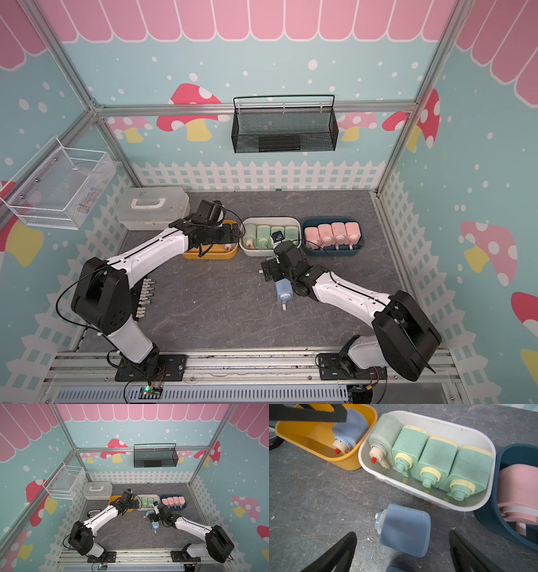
How far does the TCP still need to travel forward to reach the level of the dark teal tub near column 509, row 449? I need it in metres. Roughly is fine. -> 0.13
Is the dark teal tub near column 509, row 449 left or right of the robot hand? -> right
